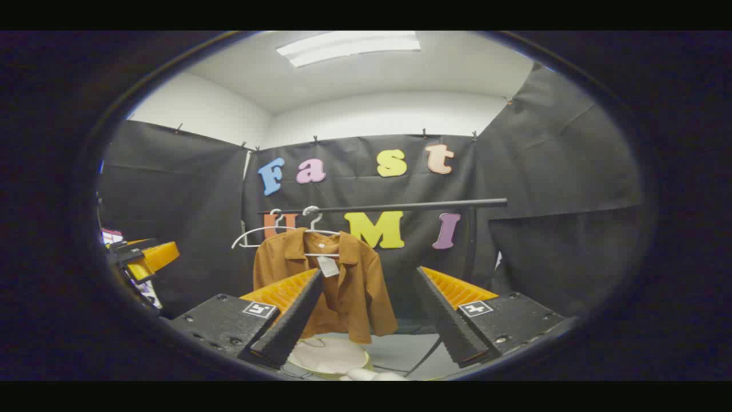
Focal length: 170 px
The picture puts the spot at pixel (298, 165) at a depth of 1081 millimeters.
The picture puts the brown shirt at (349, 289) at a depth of 524 millimeters.
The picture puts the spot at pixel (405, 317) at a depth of 1001 millimeters.
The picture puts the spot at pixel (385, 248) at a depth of 1021 millimeters.
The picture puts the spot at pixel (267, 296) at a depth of 89 millimeters.
